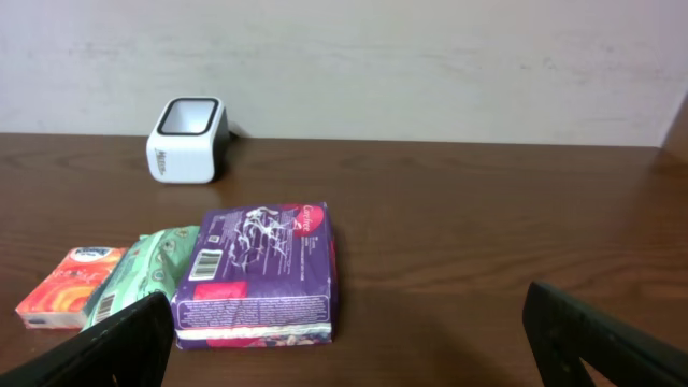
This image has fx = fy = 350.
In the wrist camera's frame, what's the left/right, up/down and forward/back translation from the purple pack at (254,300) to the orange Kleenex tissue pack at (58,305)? 15.7cm to the left, then 1.2cm down, then 2.3cm forward
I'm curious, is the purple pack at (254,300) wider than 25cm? no
